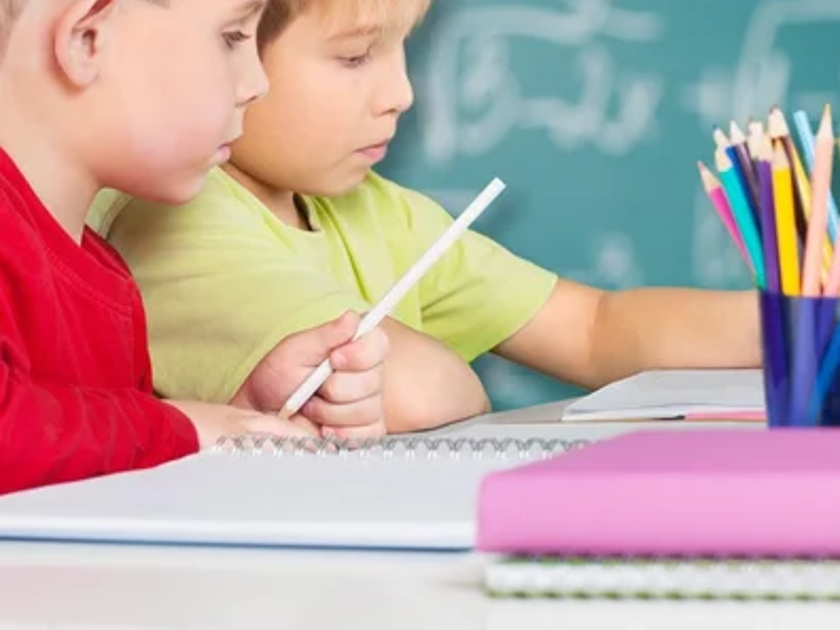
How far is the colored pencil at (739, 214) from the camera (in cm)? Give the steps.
Edge pixels: (719, 163), (763, 289)
Actual span across the view: about 5.6 cm
Span in pixels = sqrt((763 - 719)^2 + (289 - 163)^2) = 133 px
Focal length: about 3170 px
Depth = focal length * actual span / span in pixels = 3170 * 5.6 / 133 = 133.5 cm
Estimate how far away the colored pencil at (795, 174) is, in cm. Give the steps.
Edge pixels: (768, 117), (803, 256)
Actual span across the view: about 6.0 cm
Span in pixels = sqrt((803 - 768)^2 + (256 - 117)^2) = 143 px
Depth = focal length * actual span / span in pixels = 3170 * 6.0 / 143 = 133.0 cm
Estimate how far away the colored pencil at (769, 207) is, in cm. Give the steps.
Edge pixels: (761, 141), (774, 292)
Actual span across the view: about 6.2 cm
Span in pixels = sqrt((774 - 761)^2 + (292 - 141)^2) = 152 px
Depth = focal length * actual span / span in pixels = 3170 * 6.2 / 152 = 129.3 cm
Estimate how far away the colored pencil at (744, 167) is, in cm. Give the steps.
Edge pixels: (729, 124), (759, 224)
Actual span across the view: about 4.4 cm
Span in pixels = sqrt((759 - 729)^2 + (224 - 124)^2) = 104 px
Depth = focal length * actual span / span in pixels = 3170 * 4.4 / 104 = 134.1 cm
